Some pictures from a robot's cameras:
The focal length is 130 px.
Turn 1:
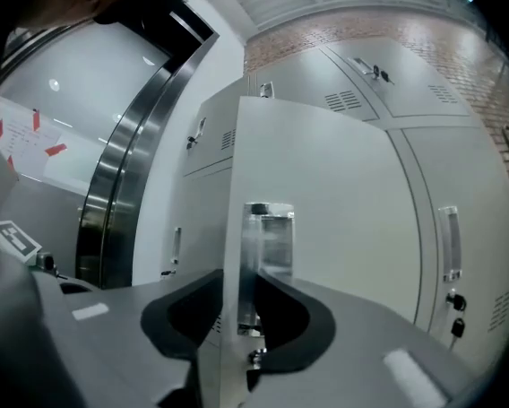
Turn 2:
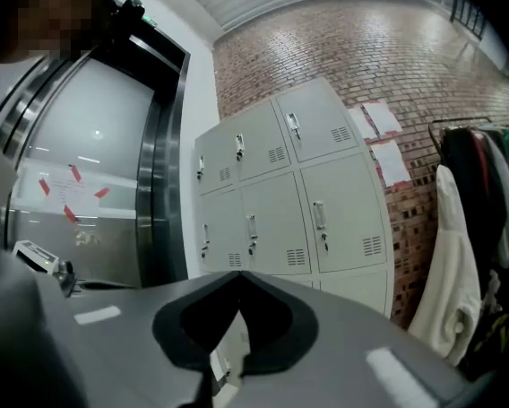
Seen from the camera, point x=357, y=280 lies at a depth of 40 centimetres.
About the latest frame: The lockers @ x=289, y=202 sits 54 centimetres from the camera.
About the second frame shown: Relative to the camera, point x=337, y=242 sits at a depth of 45 centimetres.
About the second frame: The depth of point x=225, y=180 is 69 centimetres.
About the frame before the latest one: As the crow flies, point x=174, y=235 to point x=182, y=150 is 34 centimetres.
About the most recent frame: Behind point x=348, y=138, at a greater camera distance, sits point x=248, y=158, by 19 centimetres.
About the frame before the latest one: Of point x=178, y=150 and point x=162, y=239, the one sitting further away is point x=178, y=150.
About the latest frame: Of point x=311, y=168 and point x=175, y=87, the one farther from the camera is point x=175, y=87.
